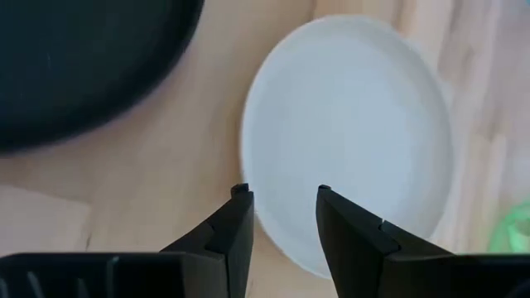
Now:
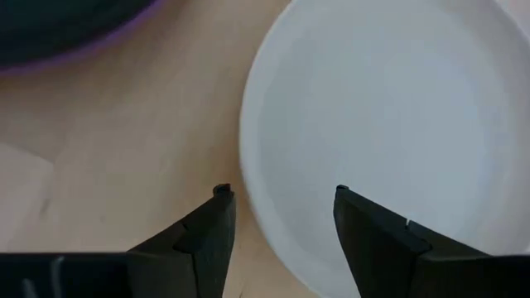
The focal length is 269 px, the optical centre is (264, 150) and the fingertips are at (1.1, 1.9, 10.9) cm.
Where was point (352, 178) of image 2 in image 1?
[324, 180]
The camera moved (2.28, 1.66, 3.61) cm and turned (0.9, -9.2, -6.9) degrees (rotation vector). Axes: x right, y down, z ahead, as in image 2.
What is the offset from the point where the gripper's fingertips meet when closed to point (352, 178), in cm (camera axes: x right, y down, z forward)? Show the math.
Same point in image 1: (324, 180)
Lens distortion: small
Corrected for the turn = (324, 180) rotated by (-0.9, 9.2, 6.9) degrees = (367, 196)
Shift in y = 196 - 178 = 18 px
Pixels from centre = 196 - 150 = 46 px
Depth = (focal length × move down - pixels from centre × move ahead) / shift = (269 × 1.66 - 46 × 3.61) / 18 = (446.54 - 166.06) / 18 = 280.48 / 18 = 15.6 cm
Right of the camera = (x - centre x) × depth / focal length = (352 - 264) × 15.6 / 269 = 5.1 cm
Down from the camera = (y - centre y) × depth / focal length = (178 - 150) × 15.6 / 269 = 1.6 cm
From the fingertips = (right, down, depth) - fingertips = (5.1, 1.6, 15.6) - (1.1, 1.9, 10.9) = (4.0, -0.3, 4.7) cm
If I closed now, would that point be between the fingertips? no
